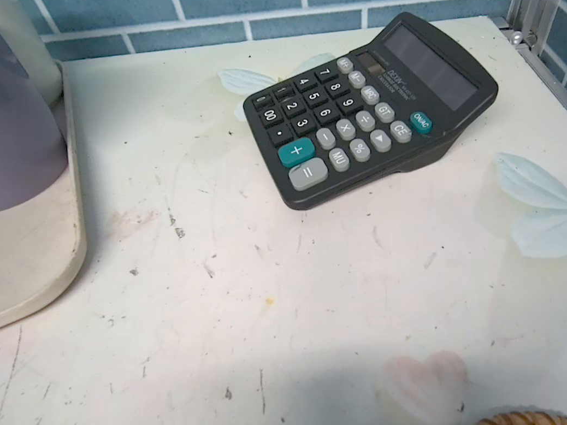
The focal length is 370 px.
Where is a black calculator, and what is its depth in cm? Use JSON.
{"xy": [372, 115], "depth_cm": 24.6}
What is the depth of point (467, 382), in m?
0.16
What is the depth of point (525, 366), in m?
0.17
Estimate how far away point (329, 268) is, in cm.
20.2
